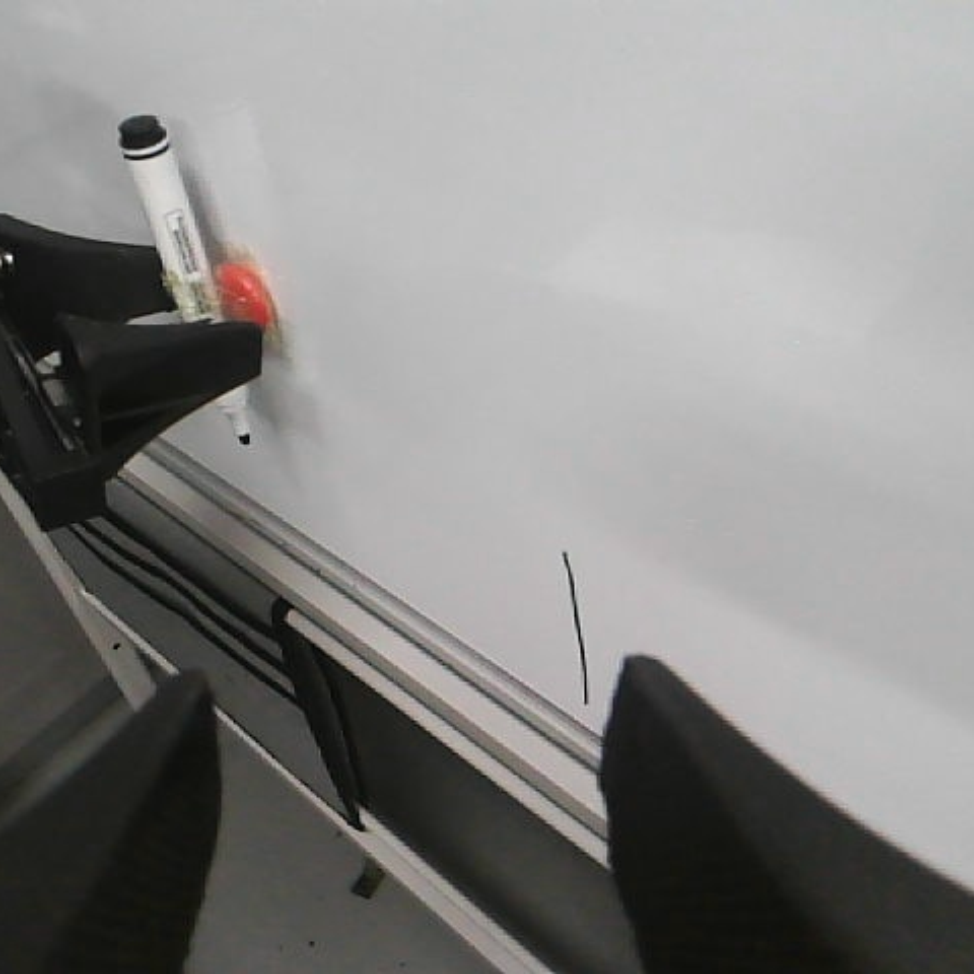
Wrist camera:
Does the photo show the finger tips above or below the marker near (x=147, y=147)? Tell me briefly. In the photo, the finger tips are below the marker near (x=147, y=147).
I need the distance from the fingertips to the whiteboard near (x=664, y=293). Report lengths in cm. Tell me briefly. Distance from the fingertips to the whiteboard near (x=664, y=293): 14.5 centimeters.
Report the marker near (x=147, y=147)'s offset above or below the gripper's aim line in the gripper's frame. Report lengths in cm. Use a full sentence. The up/down move of the end effector in its own frame that lines it up with the marker near (x=147, y=147) is 5.5 centimeters up.
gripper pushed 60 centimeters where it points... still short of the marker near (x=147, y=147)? no
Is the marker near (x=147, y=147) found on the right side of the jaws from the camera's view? no
